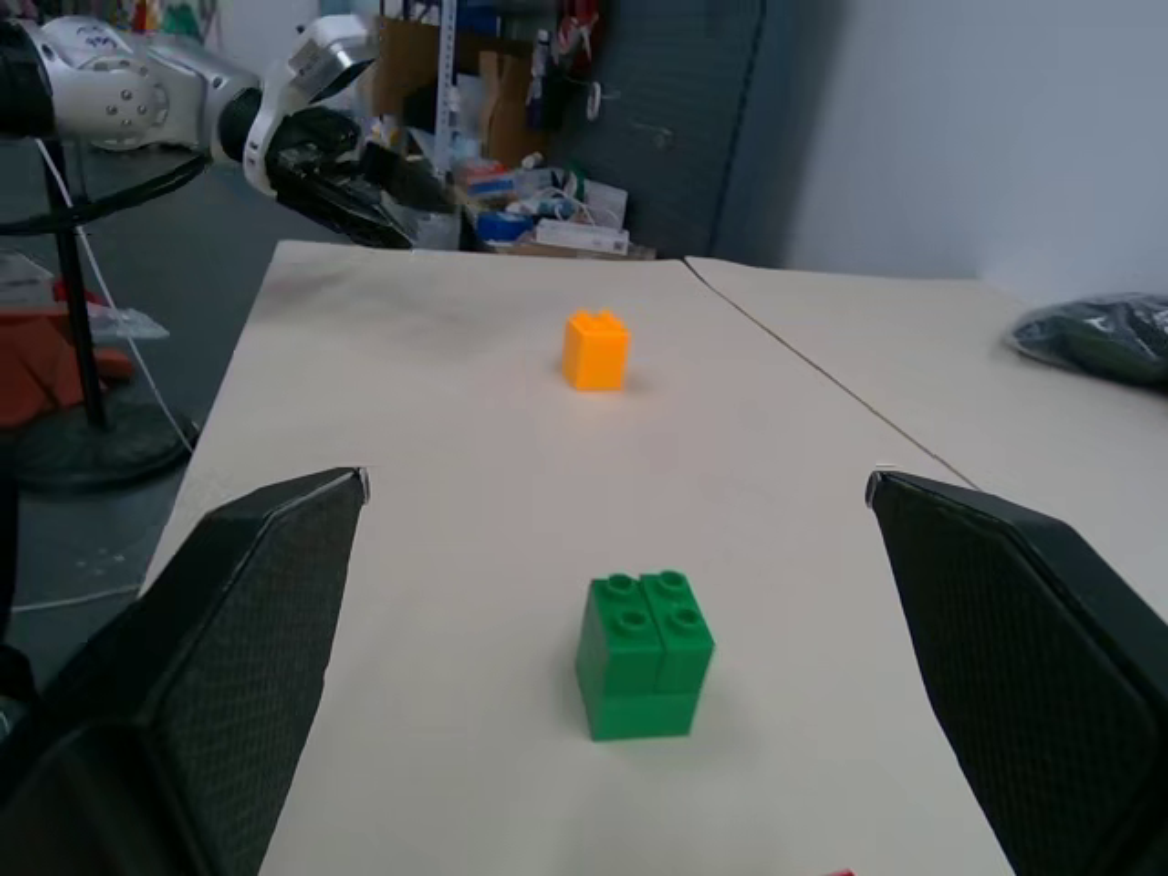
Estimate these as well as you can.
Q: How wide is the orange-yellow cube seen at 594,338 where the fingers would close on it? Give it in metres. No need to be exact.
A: About 0.04 m, judging by the image.
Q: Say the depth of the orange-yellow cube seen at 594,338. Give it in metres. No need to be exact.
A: 0.42 m.
